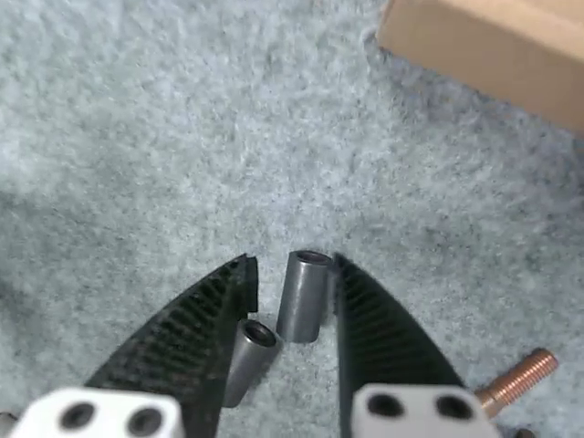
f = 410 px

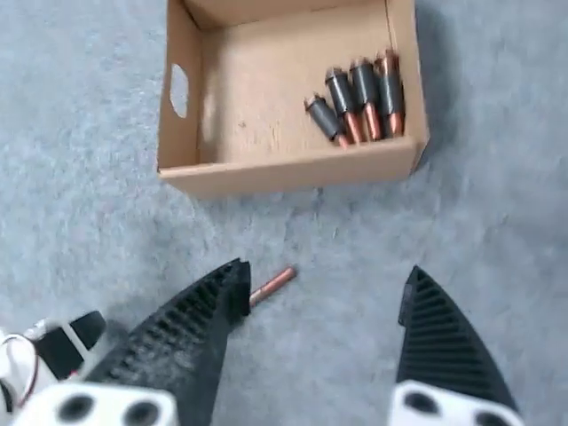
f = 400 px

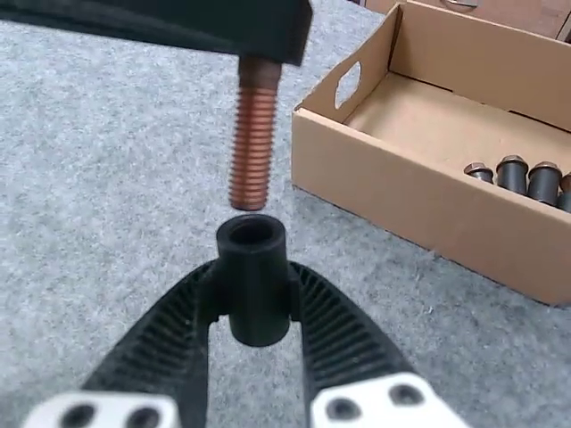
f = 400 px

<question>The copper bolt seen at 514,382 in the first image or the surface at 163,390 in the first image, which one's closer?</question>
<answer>the surface at 163,390 in the first image</answer>
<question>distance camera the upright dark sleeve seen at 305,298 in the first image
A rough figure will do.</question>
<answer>approx. 6 inches</answer>
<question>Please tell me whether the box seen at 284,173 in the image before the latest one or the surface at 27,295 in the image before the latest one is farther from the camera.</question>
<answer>the surface at 27,295 in the image before the latest one</answer>
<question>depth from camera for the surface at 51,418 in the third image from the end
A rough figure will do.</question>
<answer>approx. 3 inches</answer>
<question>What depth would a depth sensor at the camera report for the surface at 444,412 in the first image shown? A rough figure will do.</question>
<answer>approx. 3 inches</answer>
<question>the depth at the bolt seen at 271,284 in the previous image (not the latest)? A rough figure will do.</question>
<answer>approx. 12 inches</answer>
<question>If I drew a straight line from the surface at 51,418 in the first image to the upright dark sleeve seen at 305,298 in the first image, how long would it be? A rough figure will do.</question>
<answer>approx. 4 inches</answer>
